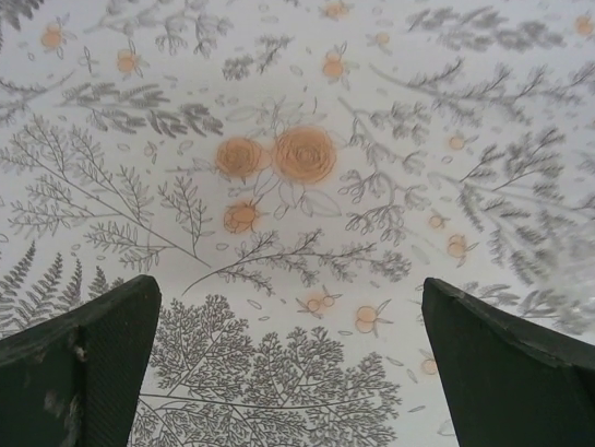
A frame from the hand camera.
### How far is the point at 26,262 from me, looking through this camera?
9.7 in

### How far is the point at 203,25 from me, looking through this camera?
11.7 in

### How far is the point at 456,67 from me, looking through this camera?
11.5 in

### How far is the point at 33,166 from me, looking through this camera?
10.4 in

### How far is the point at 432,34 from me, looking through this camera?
11.7 in

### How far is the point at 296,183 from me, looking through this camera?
10.4 in

